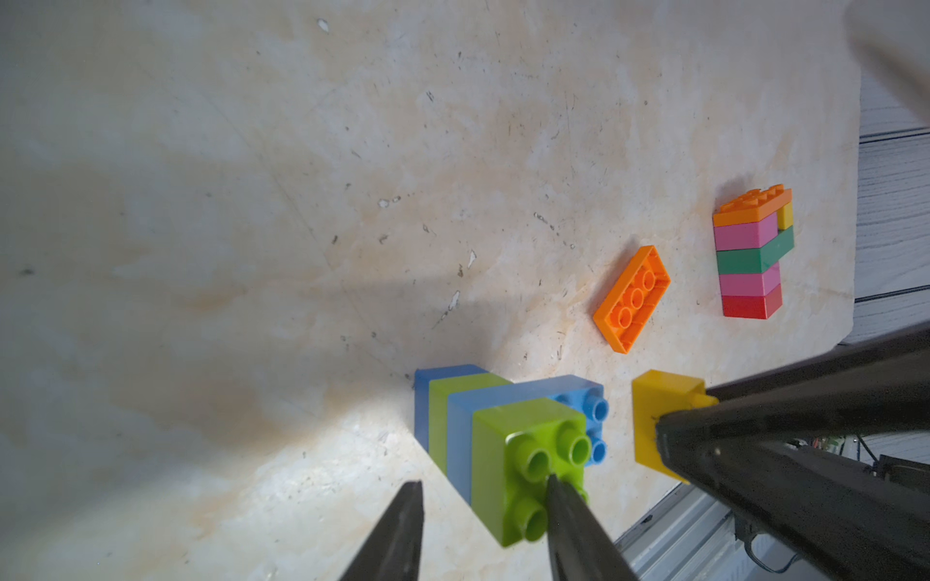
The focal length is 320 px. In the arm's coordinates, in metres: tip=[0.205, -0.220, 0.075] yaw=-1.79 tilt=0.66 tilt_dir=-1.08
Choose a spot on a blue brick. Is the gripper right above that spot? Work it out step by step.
Blue brick: at (424, 376)
Spot straight below the gripper: (476, 492)
Gap right in the picture ≈ 0.006 m (as if seen from straight overhead; perspective puts the point's pixel left of the landing spot)
Gap up in the picture ≈ 0.020 m
Picture right, in the arm's axes = (cos(yaw), sin(yaw)) = (cos(-1.79), sin(-1.79)) = (-0.217, -0.976)
Picture up, in the arm's axes = (-sin(yaw), cos(yaw)) = (0.976, -0.217)
Move = gap right * picture right + gap up * picture up = 0.006 * (-0.217, -0.976) + 0.020 * (0.976, -0.217) = (0.018, -0.010) m
Target = tip + move = (0.205, -0.220) + (0.018, -0.010) = (0.223, -0.230) m
Distance to move = sqrt(0.018^2 + (-0.010)^2) = 0.021 m
Lined up (within 0.02 m)? 0.021 >= 0.02, so no
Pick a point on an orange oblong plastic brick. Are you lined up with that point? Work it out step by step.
Orange oblong plastic brick: at (625, 311)
Spot straight below the gripper: (476, 492)
Gap right in the picture ≈ 0.141 m
Gap up in the picture ≈ 0.042 m
Picture right, in the arm's axes = (cos(yaw), sin(yaw)) = (cos(-1.79), sin(-1.79)) = (-0.217, -0.976)
Picture up, in the arm's axes = (-sin(yaw), cos(yaw)) = (0.976, -0.217)
Move = gap right * picture right + gap up * picture up = 0.141 * (-0.217, -0.976) + 0.042 * (0.976, -0.217) = (0.010, -0.147) m
Target = tip + move = (0.205, -0.220) + (0.010, -0.147) = (0.215, -0.367) m
Distance to move = sqrt(0.010^2 + (-0.147)^2) = 0.147 m
Lined up (within 0.02 m)? 0.147 >= 0.02, so no
